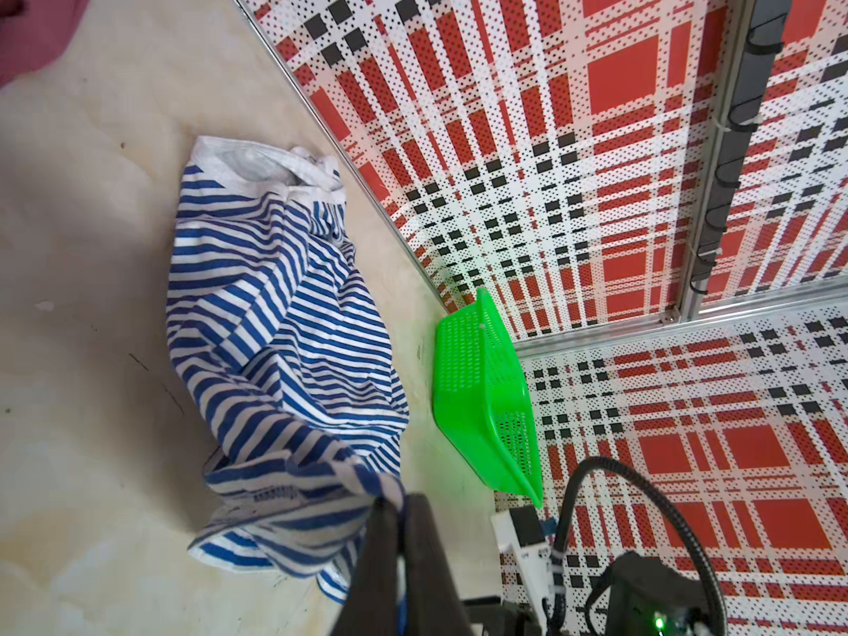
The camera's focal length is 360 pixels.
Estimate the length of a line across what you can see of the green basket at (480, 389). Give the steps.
Physical size ≈ 32.6 cm
Edge pixels: (459, 310), (502, 491)
Size in the image = sqrt((502 - 459)^2 + (491 - 310)^2) = 186 px
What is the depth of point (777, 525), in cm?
60.5
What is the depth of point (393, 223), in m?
0.643
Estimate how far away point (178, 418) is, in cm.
20.9
